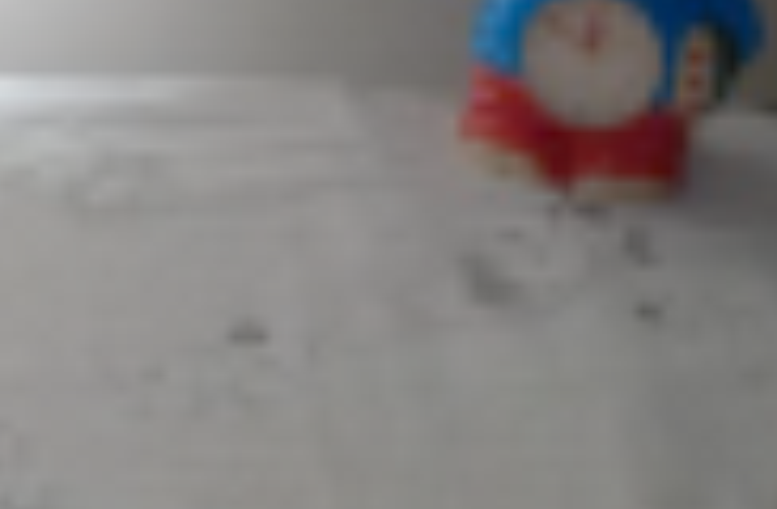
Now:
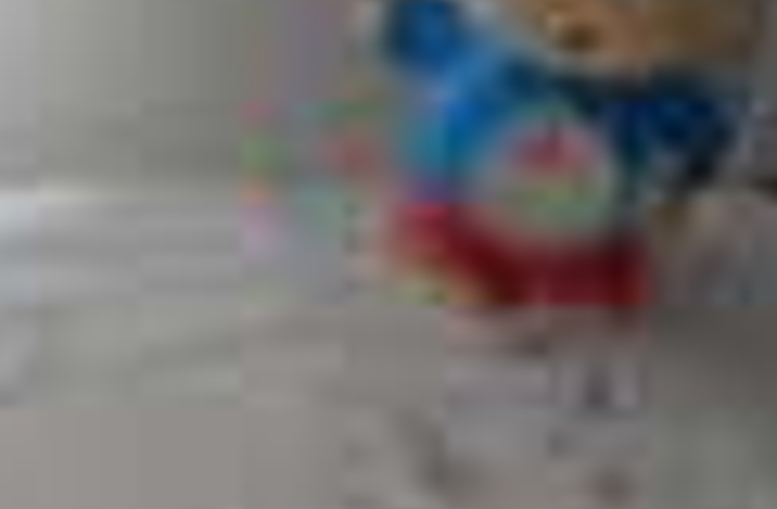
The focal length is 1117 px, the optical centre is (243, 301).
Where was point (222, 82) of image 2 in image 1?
[323, 30]
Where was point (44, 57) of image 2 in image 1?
[158, 0]
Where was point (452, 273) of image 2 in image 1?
[513, 147]
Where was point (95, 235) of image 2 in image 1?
[193, 112]
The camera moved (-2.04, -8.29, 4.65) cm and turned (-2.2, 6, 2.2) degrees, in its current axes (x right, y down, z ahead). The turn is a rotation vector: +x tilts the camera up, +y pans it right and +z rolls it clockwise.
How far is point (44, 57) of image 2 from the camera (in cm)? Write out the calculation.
Match in image 1: (158, 0)
Lens distortion: too large to triangulate
Depth by eye ~ 74.0 cm
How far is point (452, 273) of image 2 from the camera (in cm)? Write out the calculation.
Match in image 1: (513, 147)
Lens distortion: small
With the camera's turn undone = (513, 147) rotated by (2.2, -6, -2.2) degrees = (386, 98)
Parallax in y = 98 - 273 = -175 px
Pixels from centre = 98 - 301 = -203 px
Depth = (focal length * move down - pixels from centre * move ahead) / parallax = (1117 * (-8.29) - (-203) * 4.65) / (-175) = (-9259.93 - (-943.95)) / (-175) = -8315.98 / (-175) = 47.5 cm
